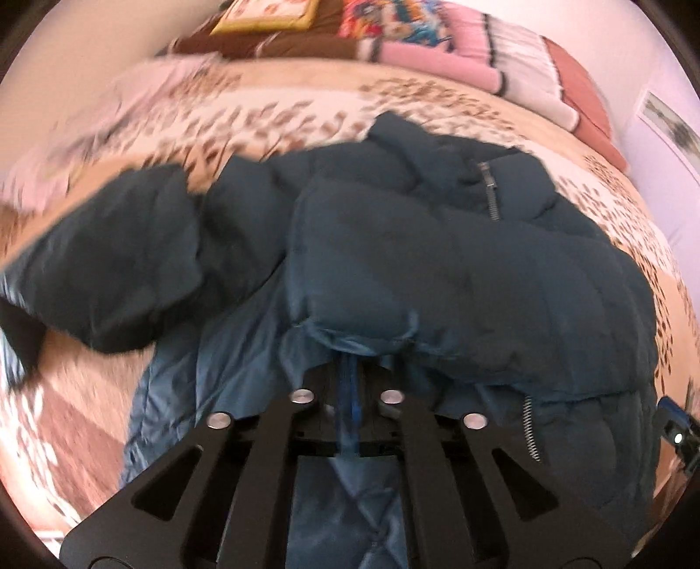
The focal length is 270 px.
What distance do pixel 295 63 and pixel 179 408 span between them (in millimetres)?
758

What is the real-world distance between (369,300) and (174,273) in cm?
11.0

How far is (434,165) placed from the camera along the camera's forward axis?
0.744 feet

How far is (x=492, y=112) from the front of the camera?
45.4 cm

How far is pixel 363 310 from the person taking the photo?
116 millimetres

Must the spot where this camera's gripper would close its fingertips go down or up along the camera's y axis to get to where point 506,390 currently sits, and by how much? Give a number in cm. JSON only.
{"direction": "down", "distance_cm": 3.7}

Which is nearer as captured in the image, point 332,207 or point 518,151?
point 332,207

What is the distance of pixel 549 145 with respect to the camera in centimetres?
42.7

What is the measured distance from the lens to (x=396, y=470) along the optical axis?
4.16 inches

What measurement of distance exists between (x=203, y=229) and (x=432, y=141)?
0.229 m

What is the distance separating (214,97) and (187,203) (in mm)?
414

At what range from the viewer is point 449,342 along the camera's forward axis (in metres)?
0.119

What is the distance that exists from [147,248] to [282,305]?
0.095 m

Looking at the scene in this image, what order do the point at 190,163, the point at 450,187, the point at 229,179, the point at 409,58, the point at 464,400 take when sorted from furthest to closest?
the point at 409,58 → the point at 190,163 → the point at 450,187 → the point at 229,179 → the point at 464,400

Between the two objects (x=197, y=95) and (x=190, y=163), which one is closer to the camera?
(x=190, y=163)

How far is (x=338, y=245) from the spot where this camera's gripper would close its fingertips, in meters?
0.053

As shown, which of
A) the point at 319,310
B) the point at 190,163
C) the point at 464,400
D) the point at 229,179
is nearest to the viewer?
the point at 319,310

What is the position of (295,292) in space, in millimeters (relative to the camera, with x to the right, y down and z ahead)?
(-24, 6, 127)

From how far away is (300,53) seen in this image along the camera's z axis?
0.559 m

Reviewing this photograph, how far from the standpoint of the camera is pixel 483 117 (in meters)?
0.422

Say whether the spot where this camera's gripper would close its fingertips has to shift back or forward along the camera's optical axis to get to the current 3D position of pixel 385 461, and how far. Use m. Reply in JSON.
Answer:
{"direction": "back", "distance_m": 0.022}

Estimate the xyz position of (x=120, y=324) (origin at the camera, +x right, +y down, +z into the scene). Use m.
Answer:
(-0.124, 0.025, 0.106)

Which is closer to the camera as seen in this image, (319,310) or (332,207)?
(319,310)

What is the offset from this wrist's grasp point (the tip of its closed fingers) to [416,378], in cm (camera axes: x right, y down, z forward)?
(3.9, 2.0, 0.7)

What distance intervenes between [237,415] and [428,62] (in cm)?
86.0

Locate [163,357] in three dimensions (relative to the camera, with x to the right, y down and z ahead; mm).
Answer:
(-108, 47, 127)

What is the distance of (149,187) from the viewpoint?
14.9 centimetres
